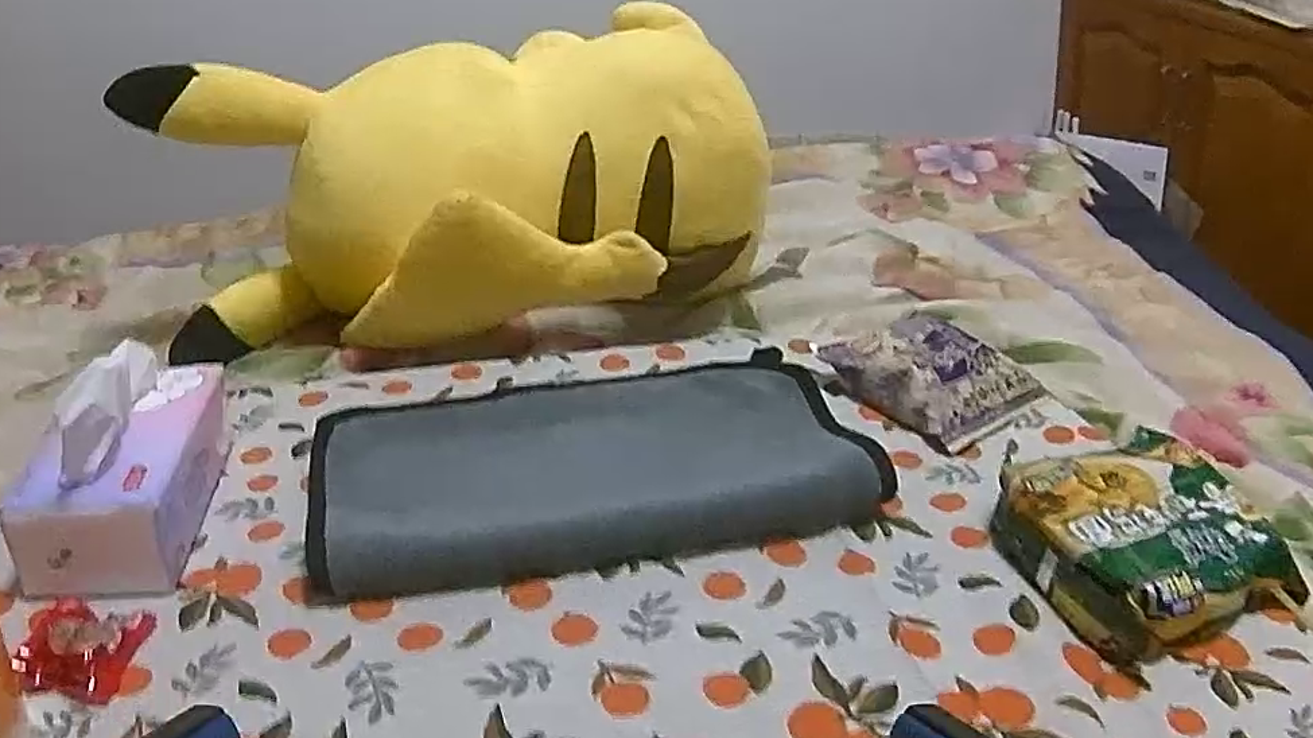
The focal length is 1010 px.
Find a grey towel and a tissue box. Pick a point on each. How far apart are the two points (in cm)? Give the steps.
Grey towel: pixel (583, 481), depth ≈ 53.0 cm
Tissue box: pixel (119, 494), depth ≈ 45.8 cm
Gap across the image ≈ 22.8 cm
Depth gap = 53.0 - 45.8 = 7.2 cm
Total distance = √(gap across the image² + depth gap²) = √(22.8² + 7.2²) = 23.9 cm
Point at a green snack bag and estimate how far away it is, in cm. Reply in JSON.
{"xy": [1142, 548], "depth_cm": 42.3}
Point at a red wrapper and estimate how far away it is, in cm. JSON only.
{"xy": [85, 649], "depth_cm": 42.3}
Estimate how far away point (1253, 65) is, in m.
1.27
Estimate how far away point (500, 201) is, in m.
0.72
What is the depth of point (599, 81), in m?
0.74
